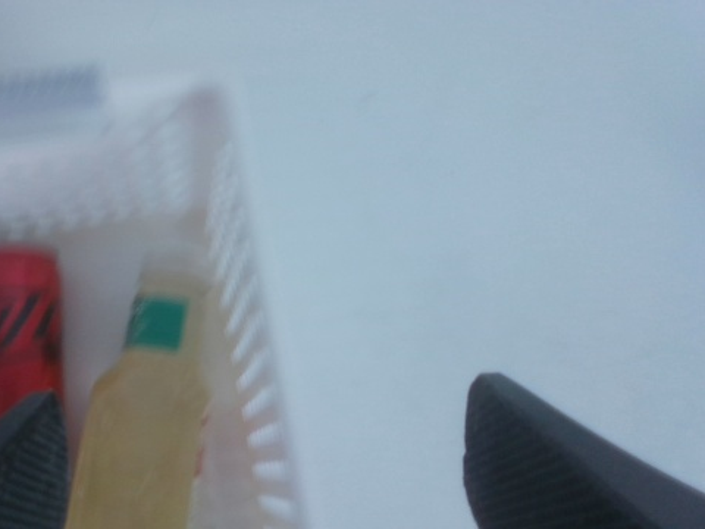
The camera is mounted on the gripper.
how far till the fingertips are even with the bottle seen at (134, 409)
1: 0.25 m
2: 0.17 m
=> 2
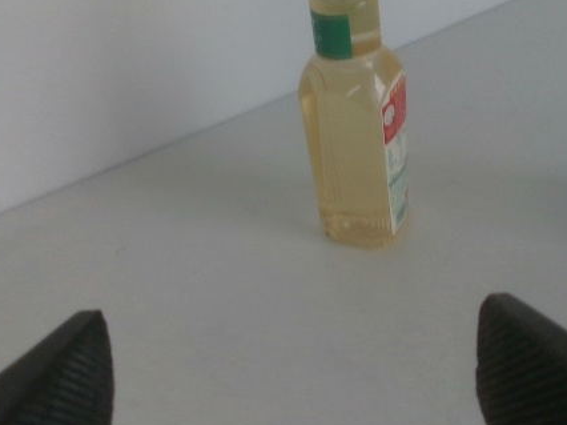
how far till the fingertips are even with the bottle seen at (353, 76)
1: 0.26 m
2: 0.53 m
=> 1
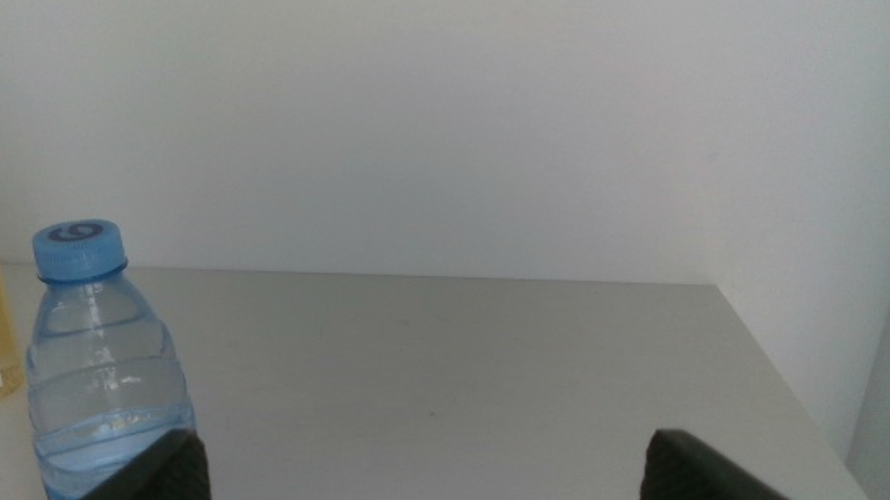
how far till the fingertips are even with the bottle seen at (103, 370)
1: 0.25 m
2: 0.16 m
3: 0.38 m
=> 2
